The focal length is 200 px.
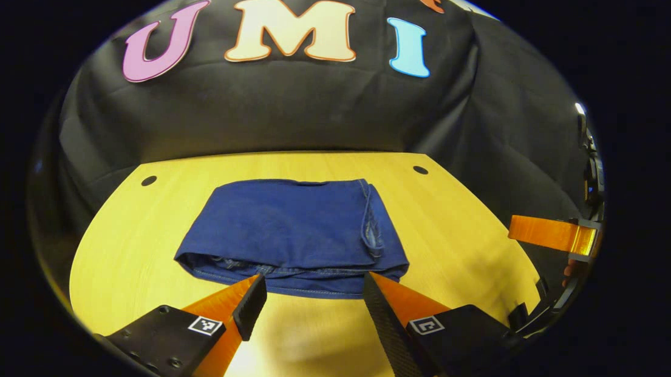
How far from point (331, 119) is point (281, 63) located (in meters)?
0.227

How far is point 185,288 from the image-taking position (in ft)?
0.570

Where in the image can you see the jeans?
[291,232]

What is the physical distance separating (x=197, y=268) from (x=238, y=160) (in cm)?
37.0

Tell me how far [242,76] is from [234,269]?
1.575 ft

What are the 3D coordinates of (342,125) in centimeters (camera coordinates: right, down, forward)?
(2.2, -20.6, 53.4)

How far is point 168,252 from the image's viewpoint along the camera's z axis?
8.45 inches

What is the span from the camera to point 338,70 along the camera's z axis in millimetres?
425

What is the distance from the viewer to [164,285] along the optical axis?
16.3 cm

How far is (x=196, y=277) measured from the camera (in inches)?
7.60

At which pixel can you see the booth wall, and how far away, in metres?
(291, 111), 0.470 metres

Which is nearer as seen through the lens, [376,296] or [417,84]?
[376,296]

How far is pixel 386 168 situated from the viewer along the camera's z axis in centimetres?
56.1

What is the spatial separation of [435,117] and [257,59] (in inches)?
23.43

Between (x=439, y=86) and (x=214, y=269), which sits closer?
(x=214, y=269)

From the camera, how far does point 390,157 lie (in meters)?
0.631

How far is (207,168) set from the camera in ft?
1.446

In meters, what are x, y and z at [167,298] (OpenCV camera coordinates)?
(-0.228, 0.172, 0.148)

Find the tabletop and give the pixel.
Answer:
[461, 245]

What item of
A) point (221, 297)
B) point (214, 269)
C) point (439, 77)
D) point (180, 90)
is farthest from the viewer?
point (439, 77)
